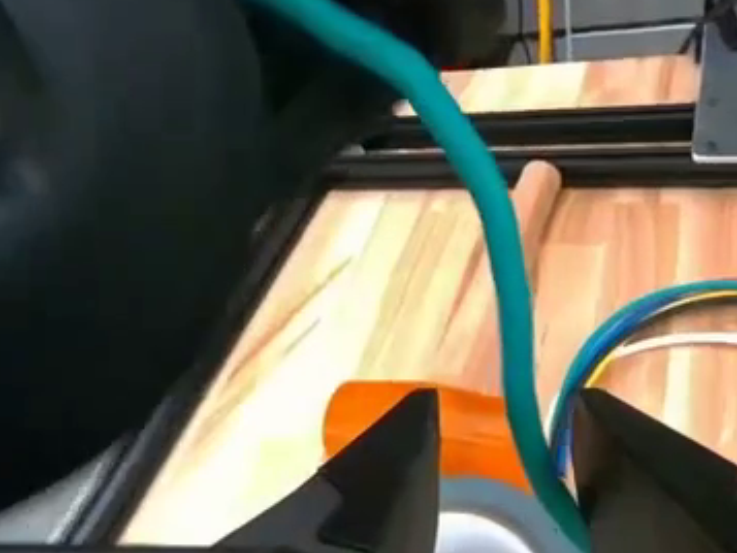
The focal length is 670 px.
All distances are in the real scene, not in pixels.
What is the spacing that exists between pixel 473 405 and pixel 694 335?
137mm

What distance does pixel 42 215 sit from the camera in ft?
0.194

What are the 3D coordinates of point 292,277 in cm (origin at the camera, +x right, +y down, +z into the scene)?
(-5.3, 0.1, 48.8)

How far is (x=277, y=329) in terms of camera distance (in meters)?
0.452

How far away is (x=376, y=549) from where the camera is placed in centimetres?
5.8

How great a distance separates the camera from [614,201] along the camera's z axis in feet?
1.459

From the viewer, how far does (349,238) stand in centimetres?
50.1

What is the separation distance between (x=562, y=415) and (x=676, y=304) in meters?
0.097

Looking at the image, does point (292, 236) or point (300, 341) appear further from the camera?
point (292, 236)

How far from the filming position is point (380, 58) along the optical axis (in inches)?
3.65

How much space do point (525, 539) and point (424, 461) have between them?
0.541 feet

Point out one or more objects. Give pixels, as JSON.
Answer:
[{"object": "teal cord", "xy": [492, 221]}]

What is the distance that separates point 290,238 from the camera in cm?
51.8

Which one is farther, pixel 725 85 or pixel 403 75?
pixel 725 85

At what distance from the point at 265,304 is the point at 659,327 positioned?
0.262 m

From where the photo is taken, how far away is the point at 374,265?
1.544 feet

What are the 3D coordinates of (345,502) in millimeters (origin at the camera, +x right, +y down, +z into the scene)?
(-2, 23, 67)

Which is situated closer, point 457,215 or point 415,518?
point 415,518
